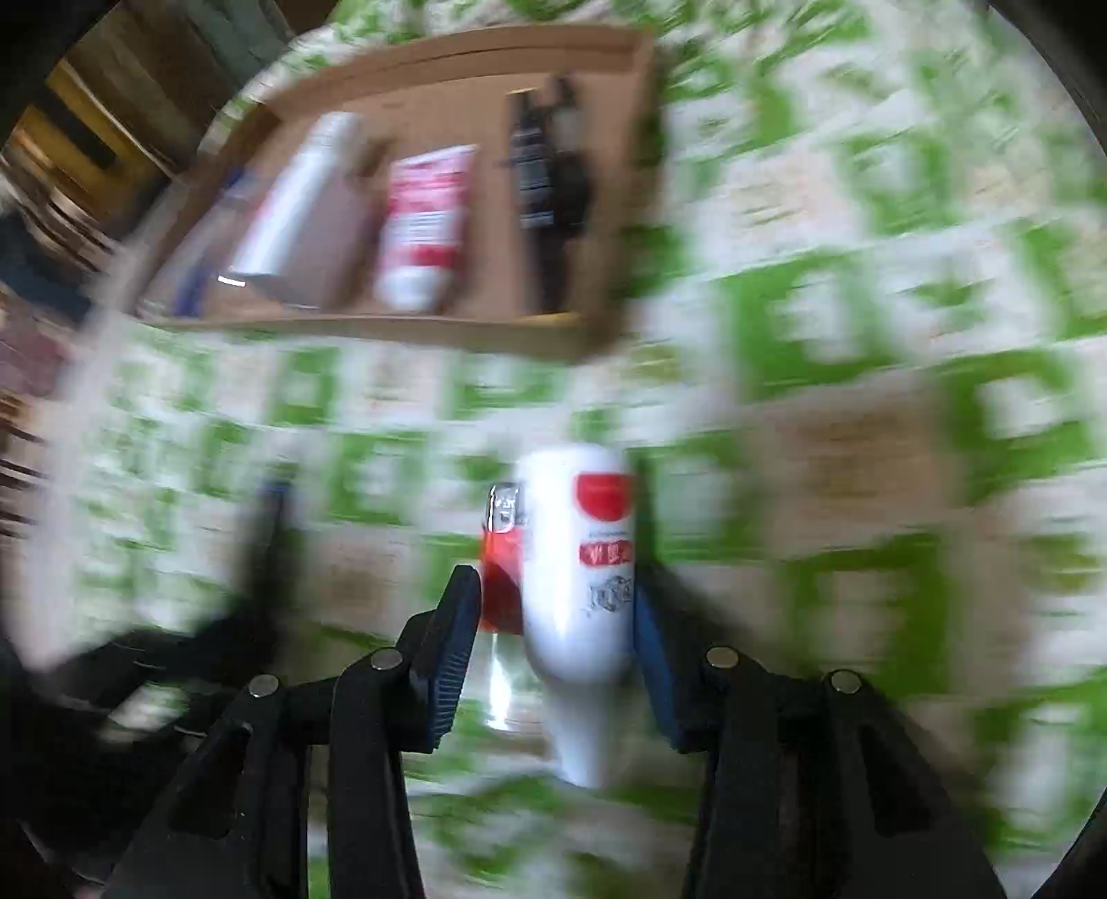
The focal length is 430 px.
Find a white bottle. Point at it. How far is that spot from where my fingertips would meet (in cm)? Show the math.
Where the fingertips would meet: at (555, 580), depth: about 12.9 cm
White bottle: at (574, 491), depth: about 10.0 cm
Forward = object depth - fingertip depth = 10.0 - 12.9 = -2.9 cm
Right of the fingertips: about 0.4 cm
Down from the fingertips: about -3.0 cm
Total distance = sqrt(forward^2 + right^2 + down^2) = sqrt((-2.9)^2 + 0.4^2 + (-3.0)^2) = 4.2 cm
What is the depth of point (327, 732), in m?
0.061
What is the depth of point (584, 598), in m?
0.095
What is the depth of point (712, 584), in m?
0.112
